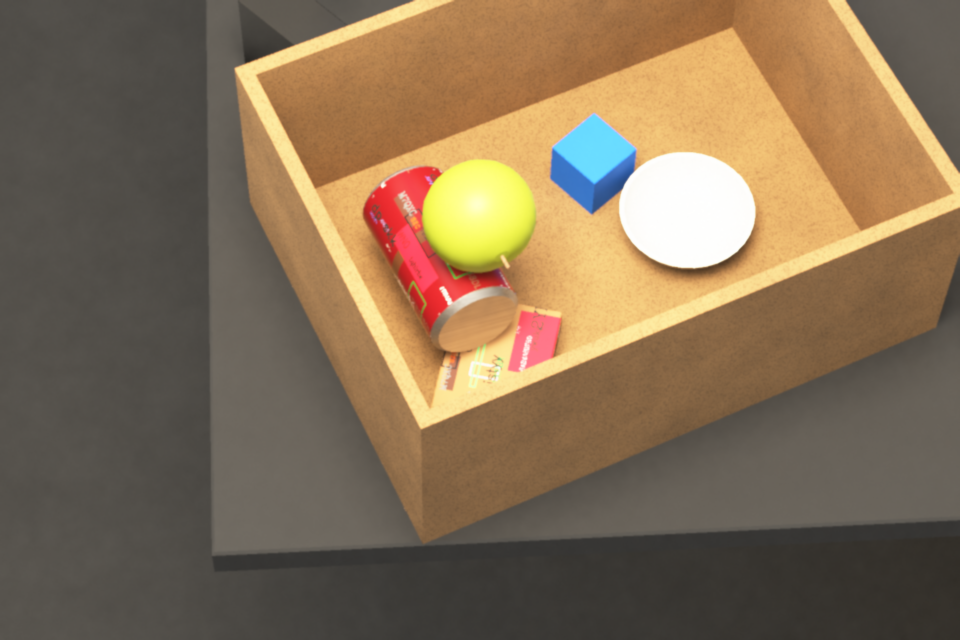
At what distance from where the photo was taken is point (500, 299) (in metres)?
1.847

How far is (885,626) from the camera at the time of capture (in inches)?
106.05

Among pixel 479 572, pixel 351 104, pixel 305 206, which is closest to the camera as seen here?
pixel 305 206

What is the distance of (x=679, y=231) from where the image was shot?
1.964 m

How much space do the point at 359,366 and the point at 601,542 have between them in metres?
0.207

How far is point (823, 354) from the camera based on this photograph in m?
1.885

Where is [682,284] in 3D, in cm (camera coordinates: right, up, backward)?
(14.4, 2.5, -194.7)

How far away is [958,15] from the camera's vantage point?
6.791 ft

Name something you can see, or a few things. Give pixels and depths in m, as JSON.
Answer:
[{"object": "bowl", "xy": [687, 210], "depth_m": 1.973}]

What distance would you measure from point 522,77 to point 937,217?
1.156ft

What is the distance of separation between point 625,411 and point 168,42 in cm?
134.5

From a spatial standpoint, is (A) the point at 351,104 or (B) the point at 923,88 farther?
(B) the point at 923,88

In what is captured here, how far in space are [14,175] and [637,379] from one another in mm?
1322

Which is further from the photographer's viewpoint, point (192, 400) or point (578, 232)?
point (192, 400)

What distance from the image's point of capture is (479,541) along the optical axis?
1850 mm

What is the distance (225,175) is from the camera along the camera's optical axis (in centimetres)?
199.2

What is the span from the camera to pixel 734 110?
79.58 inches

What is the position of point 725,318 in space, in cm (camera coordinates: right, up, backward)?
(15.9, 0.1, -176.6)
